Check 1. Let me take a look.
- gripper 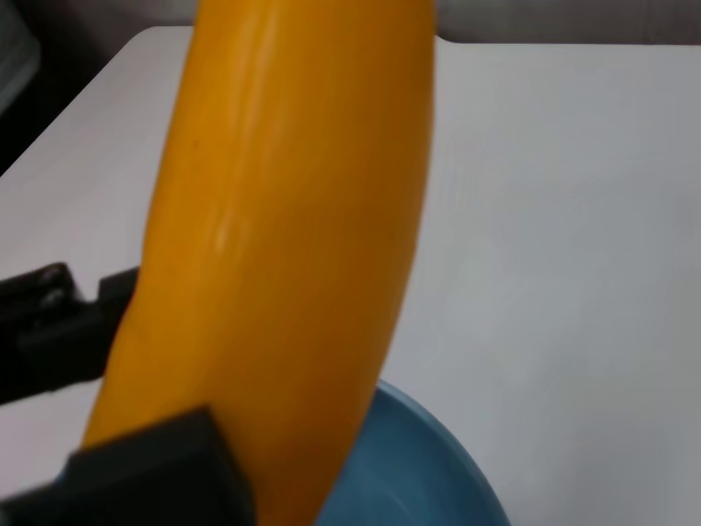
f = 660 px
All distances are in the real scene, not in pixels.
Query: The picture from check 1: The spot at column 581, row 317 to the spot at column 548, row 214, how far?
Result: 0.063 metres.
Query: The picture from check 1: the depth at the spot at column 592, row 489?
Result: 0.260 metres.
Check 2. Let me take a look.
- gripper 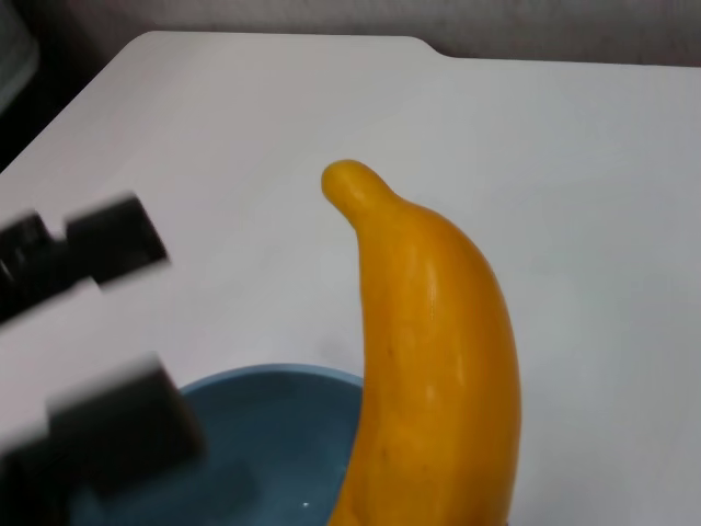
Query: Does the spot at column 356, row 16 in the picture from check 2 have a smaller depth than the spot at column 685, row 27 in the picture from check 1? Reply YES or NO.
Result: NO.
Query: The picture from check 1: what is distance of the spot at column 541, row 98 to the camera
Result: 0.393 metres.
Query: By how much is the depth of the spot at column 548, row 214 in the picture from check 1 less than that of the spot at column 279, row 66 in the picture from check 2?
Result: 0.157 metres.
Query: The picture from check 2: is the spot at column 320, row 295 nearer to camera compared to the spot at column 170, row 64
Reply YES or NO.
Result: YES.
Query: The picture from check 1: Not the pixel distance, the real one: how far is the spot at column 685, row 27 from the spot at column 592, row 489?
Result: 0.300 metres.
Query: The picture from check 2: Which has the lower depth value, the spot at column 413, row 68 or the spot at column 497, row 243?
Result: The spot at column 497, row 243.
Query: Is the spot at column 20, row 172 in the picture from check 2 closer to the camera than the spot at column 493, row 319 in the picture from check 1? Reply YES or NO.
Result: NO.
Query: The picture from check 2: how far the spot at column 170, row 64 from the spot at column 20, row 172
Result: 0.151 metres.
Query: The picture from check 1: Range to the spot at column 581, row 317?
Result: 0.300 metres.
